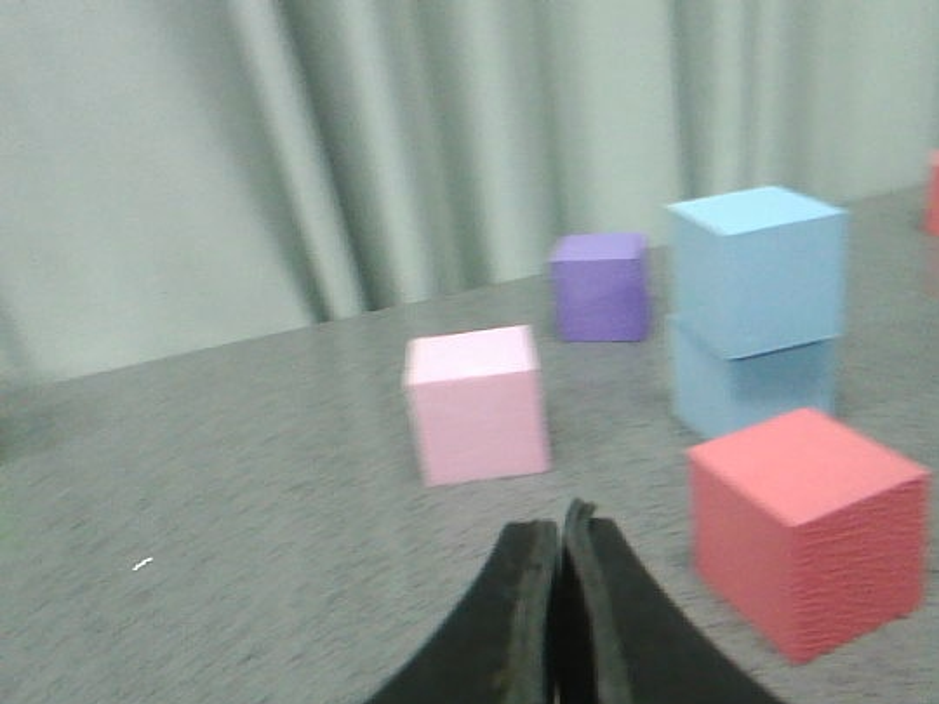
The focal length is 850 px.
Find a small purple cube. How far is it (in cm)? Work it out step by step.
Location: (600, 270)
Edge pixels: (599, 233), (599, 339)
Size in the image = 339 - 233 = 106 px
True size ≈ 7.7 cm
Depth = focal length * true size / size in the image = 850 * 7.7 / 106 = 61.7 cm
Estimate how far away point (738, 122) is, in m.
0.764
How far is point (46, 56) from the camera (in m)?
0.545
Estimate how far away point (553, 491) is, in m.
0.421
